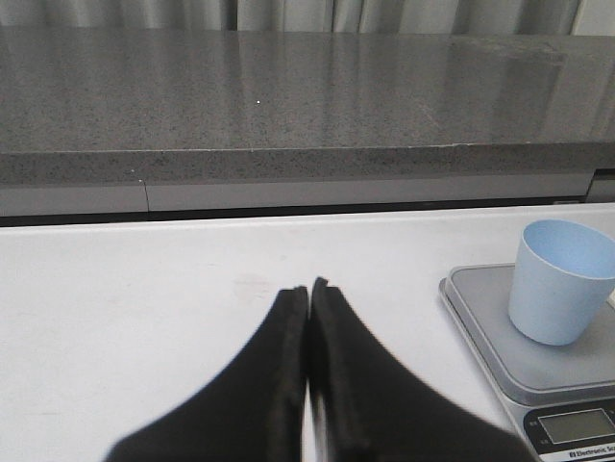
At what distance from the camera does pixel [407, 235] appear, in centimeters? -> about 57.5 centimeters
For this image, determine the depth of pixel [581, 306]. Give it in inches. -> about 13.9 inches
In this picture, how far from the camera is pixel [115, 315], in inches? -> about 17.6 inches
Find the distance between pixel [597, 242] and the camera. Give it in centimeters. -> about 37.2 centimeters
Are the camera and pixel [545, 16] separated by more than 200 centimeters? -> no
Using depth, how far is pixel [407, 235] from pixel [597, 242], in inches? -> about 9.0 inches
